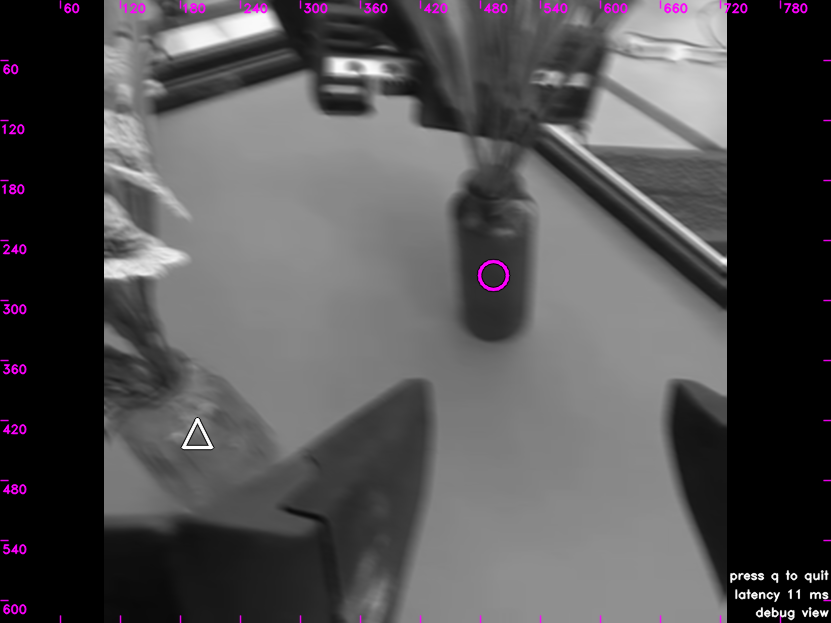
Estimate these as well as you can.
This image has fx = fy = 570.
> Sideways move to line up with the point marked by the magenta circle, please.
Left by 1.4 centimetres
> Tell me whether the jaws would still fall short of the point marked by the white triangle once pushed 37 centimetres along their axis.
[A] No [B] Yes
[A]
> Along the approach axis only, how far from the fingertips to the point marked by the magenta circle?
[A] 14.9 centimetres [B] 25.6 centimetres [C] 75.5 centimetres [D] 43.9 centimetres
[B]
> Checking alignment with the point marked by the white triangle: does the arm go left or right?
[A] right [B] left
[B]
